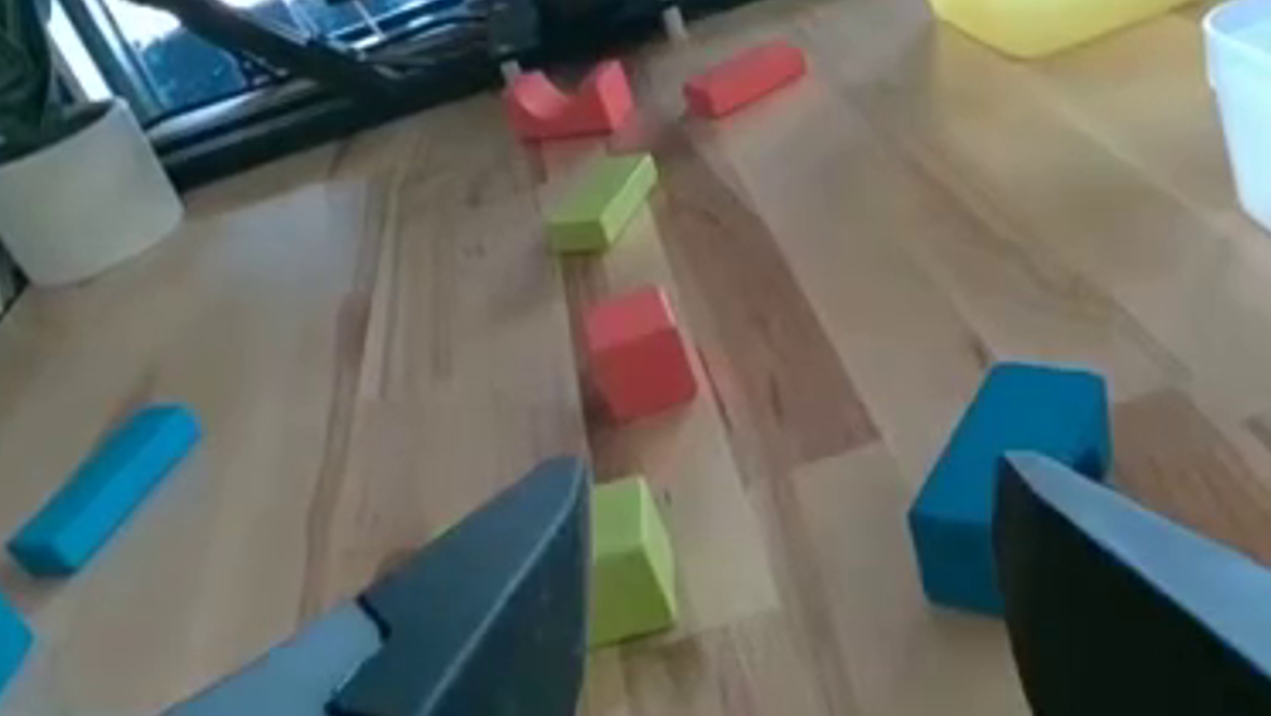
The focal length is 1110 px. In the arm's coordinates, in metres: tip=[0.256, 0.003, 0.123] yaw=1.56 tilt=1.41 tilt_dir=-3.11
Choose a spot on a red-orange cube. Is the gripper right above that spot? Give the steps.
Red-orange cube: pixel (635, 342)
Going straight down, the gripper lands: below the picture
Error right in the picture ~ -0.061 m
Error up in the picture ~ 0.223 m
Picture right, in the arm's axes = (cos(yaw), sin(yaw)) = (cos(1.56), sin(1.56)) = (0.011, 1.000)
Picture up, in the arm's axes = (-sin(yaw), cos(yaw)) = (-1.000, 0.011)
Move = error right * picture right + error up * picture up = -0.061 * (0.011, 1.000) + 0.223 * (-1.000, 0.011) = (-0.224, -0.059) m
Goal = tip + move = (0.256, 0.003) + (-0.224, -0.059) = (0.032, -0.056) m
Distance to move = sqrt((-0.224)**2 + (-0.059)**2) = 0.232 m
Lined up (within 0.02 m)? 0.232 >= 0.02, so no
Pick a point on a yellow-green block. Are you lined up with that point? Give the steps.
Yellow-green block: pixel (635, 574)
Going straight down, the gripper lands: below the picture
Error right in the picture ~ -0.059 m
Error up in the picture ~ 0.125 m
Picture right, in the arm's axes = (cos(yaw), sin(yaw)) = (cos(1.56), sin(1.56)) = (0.011, 1.000)
Picture up, in the arm's axes = (-sin(yaw), cos(yaw)) = (-1.000, 0.011)
Move = error right * picture right + error up * picture up = -0.059 * (0.011, 1.000) + 0.125 * (-1.000, 0.011) = (-0.126, -0.058) m
Goal = tip + move = (0.256, 0.003) + (-0.126, -0.058) = (0.130, -0.055) m
Distance to move = sqrt((-0.126)**2 + (-0.058)**2) = 0.139 m
Lined up (within 0.02 m)? 0.139 >= 0.02, so no
